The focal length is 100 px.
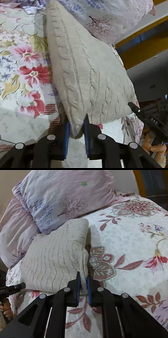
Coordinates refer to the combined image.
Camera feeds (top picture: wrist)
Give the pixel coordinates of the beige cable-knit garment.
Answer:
(85, 76)

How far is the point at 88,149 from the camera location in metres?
0.066

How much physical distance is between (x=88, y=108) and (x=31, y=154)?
80mm

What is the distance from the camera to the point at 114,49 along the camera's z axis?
1.991 feet

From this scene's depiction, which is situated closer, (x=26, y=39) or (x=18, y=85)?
(x=18, y=85)

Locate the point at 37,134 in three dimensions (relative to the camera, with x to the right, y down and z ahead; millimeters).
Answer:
(-46, 49, 87)

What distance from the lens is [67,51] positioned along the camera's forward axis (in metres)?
0.122

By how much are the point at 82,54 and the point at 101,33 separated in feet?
0.992

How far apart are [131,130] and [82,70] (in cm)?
29.9

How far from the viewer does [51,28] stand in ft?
0.451

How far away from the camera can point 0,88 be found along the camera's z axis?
0.076 meters

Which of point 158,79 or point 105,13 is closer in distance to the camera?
point 105,13

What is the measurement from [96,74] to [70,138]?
89 mm

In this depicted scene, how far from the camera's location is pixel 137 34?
0.694 meters

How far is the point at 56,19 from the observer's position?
5.44 inches

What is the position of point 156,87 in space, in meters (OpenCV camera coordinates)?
(2.857, 0.059, 3.389)

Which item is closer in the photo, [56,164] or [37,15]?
[56,164]

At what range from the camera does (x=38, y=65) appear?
136mm
